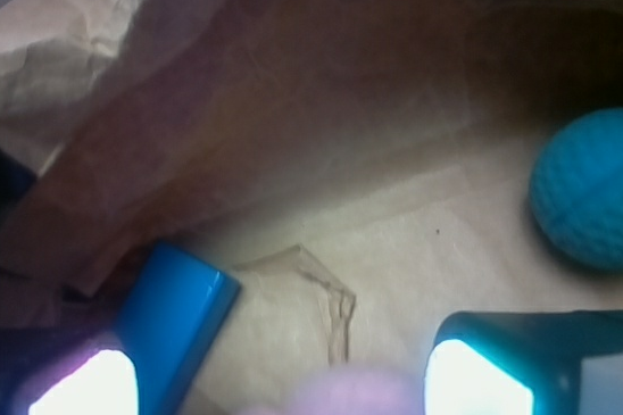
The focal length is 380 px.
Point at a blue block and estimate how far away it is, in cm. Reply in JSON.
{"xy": [181, 322], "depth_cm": 12.9}
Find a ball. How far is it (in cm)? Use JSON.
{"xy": [595, 185], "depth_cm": 8.7}
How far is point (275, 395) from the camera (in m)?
0.124
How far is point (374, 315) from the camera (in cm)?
12.2
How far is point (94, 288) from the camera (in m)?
0.141
